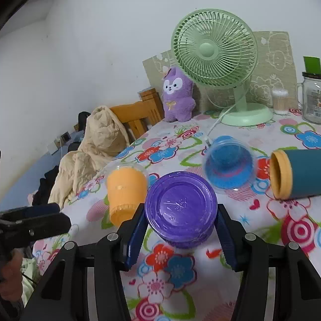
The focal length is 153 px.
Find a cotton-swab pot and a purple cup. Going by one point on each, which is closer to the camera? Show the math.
Cotton-swab pot: at (280, 101), depth ≈ 35.4 cm
Purple cup: at (180, 208), depth ≈ 10.6 cm
Depths: 10.6 < 35.4
Answer: purple cup
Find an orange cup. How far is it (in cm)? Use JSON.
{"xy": [125, 191], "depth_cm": 19.4}
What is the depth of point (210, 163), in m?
0.238
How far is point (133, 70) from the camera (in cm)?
59.1
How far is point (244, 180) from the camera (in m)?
0.218
